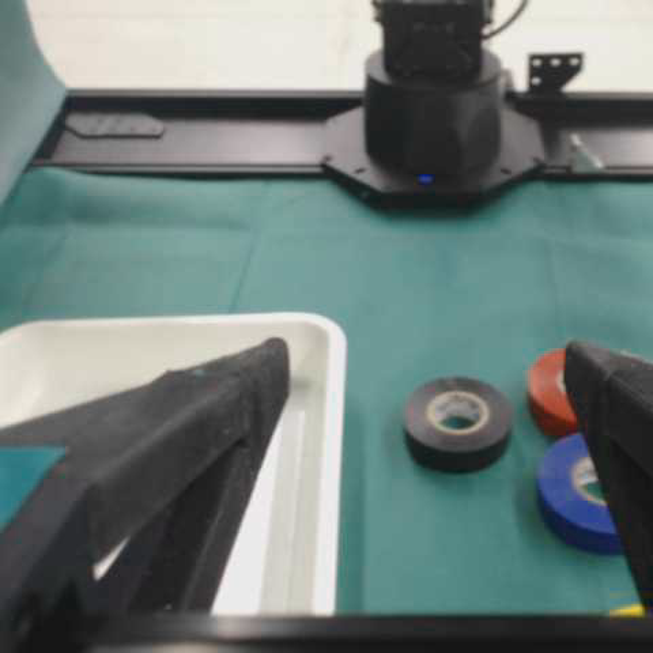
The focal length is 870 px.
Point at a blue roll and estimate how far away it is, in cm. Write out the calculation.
Position in the image: (576, 513)
Opposite edges: (552, 447), (589, 551)
Size in the image = √((589 - 552)² + (551 - 447)²) = 110 px
Physical size ≈ 6.4 cm
Depth = focal length × physical size / size in the image = 870 × 6.4 / 110 = 50.6 cm
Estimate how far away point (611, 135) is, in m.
0.876
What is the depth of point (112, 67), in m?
2.619
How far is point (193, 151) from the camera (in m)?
0.837
